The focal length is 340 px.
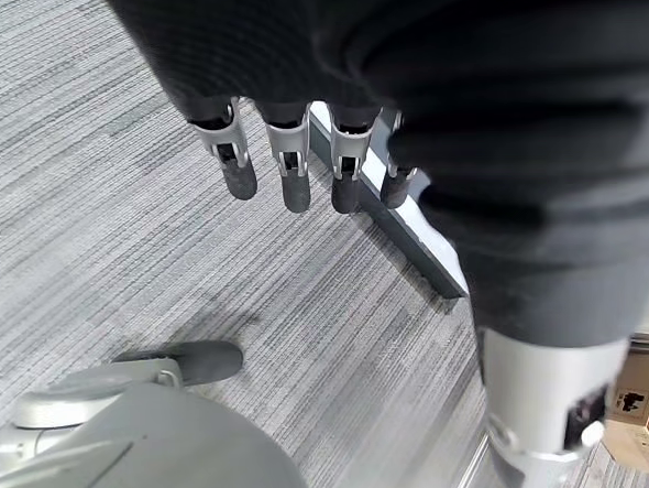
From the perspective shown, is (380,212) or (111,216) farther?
(380,212)

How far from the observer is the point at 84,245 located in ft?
1.655

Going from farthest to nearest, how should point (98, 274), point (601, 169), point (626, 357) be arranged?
1. point (626, 357)
2. point (98, 274)
3. point (601, 169)

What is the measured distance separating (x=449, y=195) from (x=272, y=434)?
569 mm

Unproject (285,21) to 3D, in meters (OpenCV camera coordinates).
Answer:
(-0.007, -0.040, 0.064)

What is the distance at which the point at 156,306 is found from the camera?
0.516m

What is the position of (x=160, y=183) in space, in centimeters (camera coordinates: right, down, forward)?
(-24.8, -9.1, 54.2)

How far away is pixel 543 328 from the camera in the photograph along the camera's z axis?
0.207 ft

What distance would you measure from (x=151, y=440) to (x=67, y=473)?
0.126 ft

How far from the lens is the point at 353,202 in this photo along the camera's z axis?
0.638ft

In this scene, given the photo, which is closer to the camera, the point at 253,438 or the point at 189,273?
the point at 253,438

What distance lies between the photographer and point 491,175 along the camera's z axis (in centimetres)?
5.3

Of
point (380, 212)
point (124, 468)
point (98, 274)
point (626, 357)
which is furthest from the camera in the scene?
point (626, 357)

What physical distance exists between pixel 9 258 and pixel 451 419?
0.735 meters

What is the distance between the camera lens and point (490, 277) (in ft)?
0.213

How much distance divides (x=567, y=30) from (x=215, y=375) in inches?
21.91

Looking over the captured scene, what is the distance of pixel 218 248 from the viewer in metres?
0.550

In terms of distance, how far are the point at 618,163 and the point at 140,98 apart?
2.099 ft

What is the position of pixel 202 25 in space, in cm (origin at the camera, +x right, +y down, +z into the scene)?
(-2.2, -4.0, 6.7)

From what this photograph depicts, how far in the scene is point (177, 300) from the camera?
52.5 centimetres

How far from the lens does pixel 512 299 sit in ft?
0.209

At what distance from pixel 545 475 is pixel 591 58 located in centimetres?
9.0

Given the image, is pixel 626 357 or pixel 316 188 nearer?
pixel 316 188
